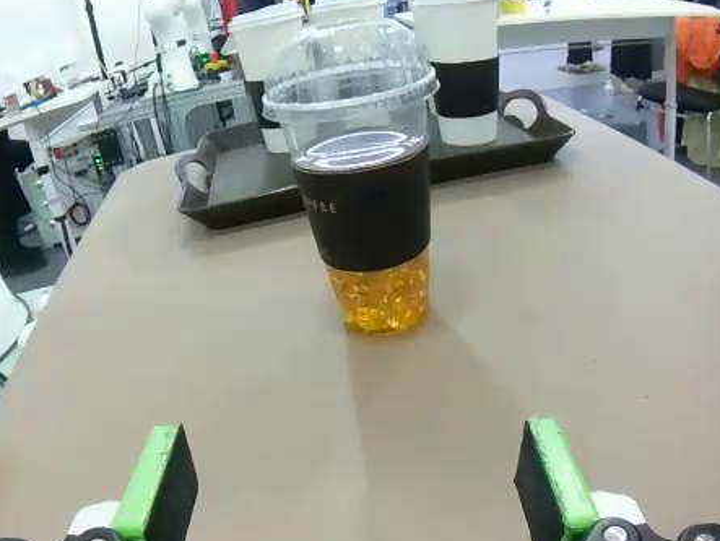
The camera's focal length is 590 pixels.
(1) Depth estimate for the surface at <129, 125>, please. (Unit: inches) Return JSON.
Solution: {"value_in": 83.9}
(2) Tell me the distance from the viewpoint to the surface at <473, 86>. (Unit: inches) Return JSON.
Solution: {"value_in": 22.3}
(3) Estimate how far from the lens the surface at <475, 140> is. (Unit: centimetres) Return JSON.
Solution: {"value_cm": 60.3}
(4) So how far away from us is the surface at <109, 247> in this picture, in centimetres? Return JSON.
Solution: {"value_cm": 54.1}
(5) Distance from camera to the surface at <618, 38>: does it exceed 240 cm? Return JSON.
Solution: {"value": false}
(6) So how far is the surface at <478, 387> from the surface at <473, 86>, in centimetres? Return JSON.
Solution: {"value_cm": 36.9}
